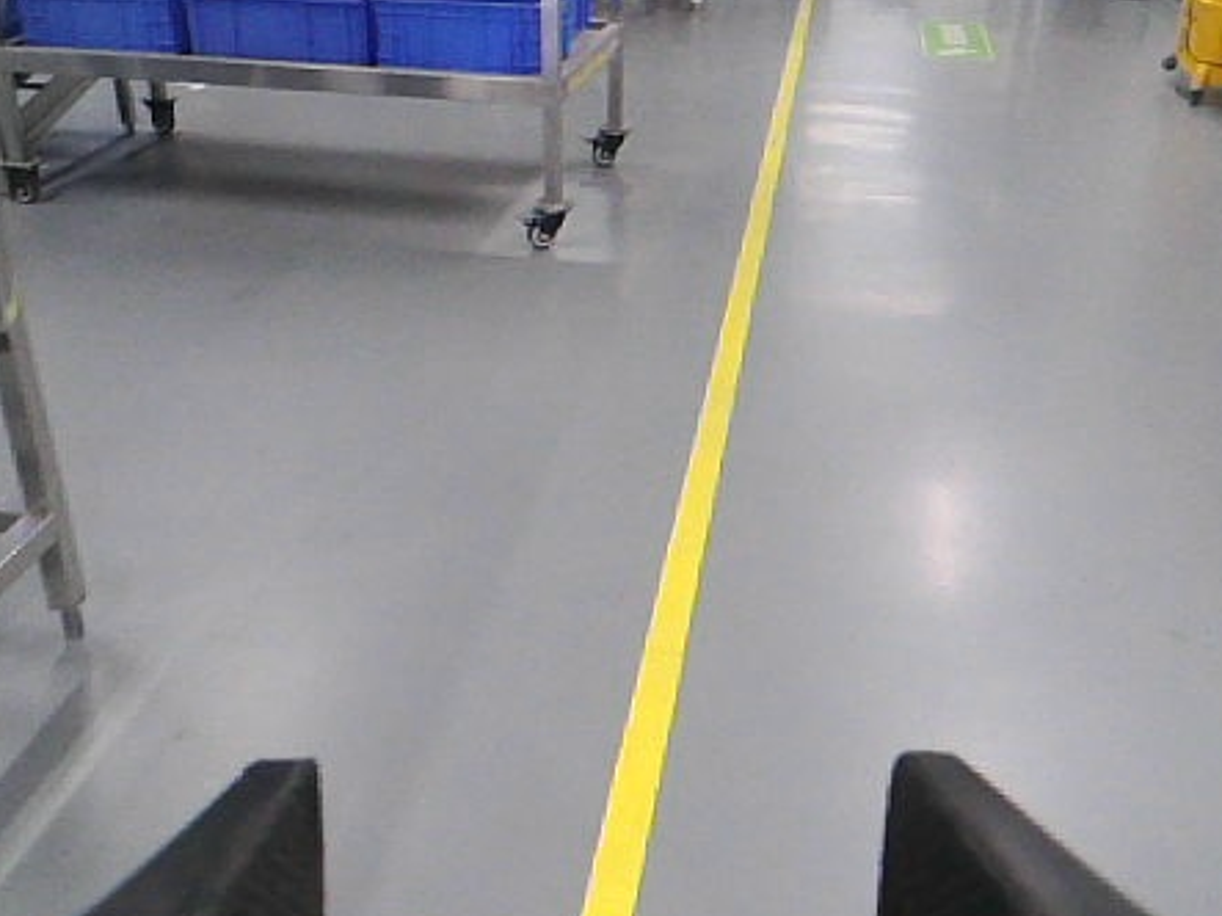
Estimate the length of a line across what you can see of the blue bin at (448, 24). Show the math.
Real size ~ 40.1 cm
Edges: (375, 22), (538, 27)
Size in pixels = sqrt((538 - 375)**2 + (27 - 22)**2) = 163 px
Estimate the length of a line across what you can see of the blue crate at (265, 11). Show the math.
Real size ~ 47.5 cm
Edges: (185, 6), (372, 19)
Size in pixels = sqrt((372 - 185)**2 + (19 - 6)**2) = 187 px
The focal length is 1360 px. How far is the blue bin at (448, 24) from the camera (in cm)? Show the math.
Distance from the camera = focal length * real size / size in pixels = 1360 * 40.1 / 163 = 334.6 cm
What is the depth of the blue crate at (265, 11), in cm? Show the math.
Distance from the camera = focal length * real size / size in pixels = 1360 * 47.5 / 187 = 345.5 cm
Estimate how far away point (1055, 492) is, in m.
2.311
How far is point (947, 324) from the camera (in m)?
2.938
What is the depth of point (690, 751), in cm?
170.9
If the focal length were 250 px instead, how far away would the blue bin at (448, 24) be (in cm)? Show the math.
Distance from the camera = focal length * real size / size in pixels = 250 * 40.1 / 163 = 61.5 cm
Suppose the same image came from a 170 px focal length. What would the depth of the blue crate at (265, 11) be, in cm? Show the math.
Distance from the camera = focal length * real size / size in pixels = 170 * 47.5 / 187 = 43.2 cm
